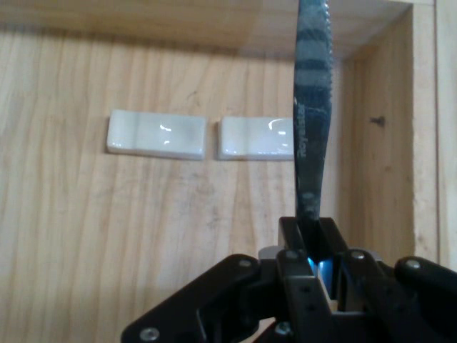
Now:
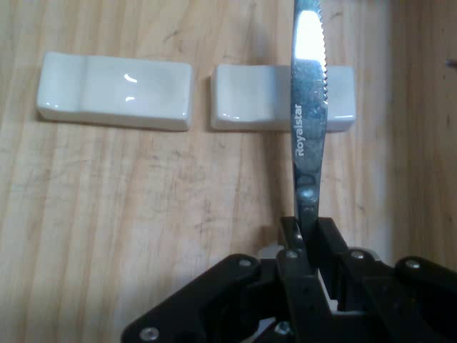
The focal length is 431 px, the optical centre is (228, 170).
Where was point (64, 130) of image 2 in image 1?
[123, 159]
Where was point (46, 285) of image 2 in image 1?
[112, 260]
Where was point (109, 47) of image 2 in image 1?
[151, 103]
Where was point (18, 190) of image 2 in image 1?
[93, 199]
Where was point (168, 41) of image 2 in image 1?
[190, 99]
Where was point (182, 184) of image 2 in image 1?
[199, 195]
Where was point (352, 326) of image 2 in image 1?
on the gripper
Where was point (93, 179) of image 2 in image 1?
[141, 192]
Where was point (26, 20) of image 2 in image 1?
[95, 84]
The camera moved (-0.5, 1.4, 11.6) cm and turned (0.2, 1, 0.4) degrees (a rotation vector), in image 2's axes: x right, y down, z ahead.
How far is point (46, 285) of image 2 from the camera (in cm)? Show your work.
Match in image 1: (112, 260)
Lens distortion: small
With the camera's turn undone = (112, 260) rotated by (-0.2, -1, -0.4) degrees = (104, 263)
Parallax in x = 104 - 46 = 58 px
Pixels from centre = 104 - 228 = -124 px
Depth = (focal length · move right - pixels from centre · move ahead) / parallax = (431 · (-0.5) - (-124) · 11.6) / 58 = (-215.5 - (-1438.4)) / 58 = 1222.9 / 58 = 21.1 cm
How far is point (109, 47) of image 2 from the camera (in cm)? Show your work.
Match in image 1: (151, 103)
Lens distortion: small
With the camera's turn undone = (151, 103) rotated by (-0.2, -1, -0.4) degrees = (143, 105)
Parallax in y = 105 - 47 = 58 px
Pixels from centre = 105 - 170 = -65 px
Depth = (focal length · move down - pixels from centre · move ahead) / parallax = (431 · 1.4 - (-65) · 11.6) / 58 = (603.4 - (-754)) / 58 = 1357.4 / 58 = 23.4 cm
